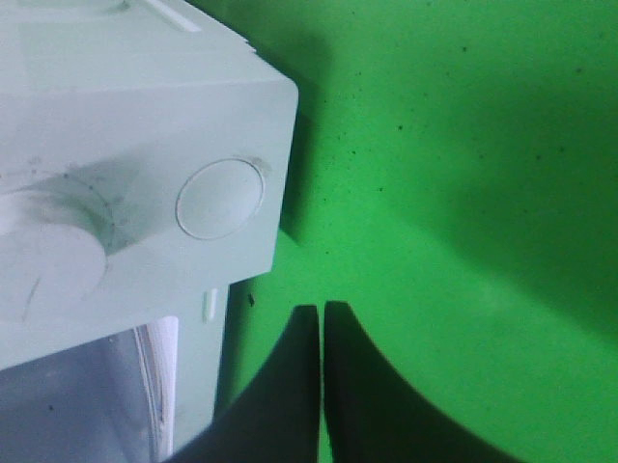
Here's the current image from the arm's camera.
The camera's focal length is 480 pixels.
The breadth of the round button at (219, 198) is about 34 millimeters.
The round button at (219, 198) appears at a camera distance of 176 millimeters.
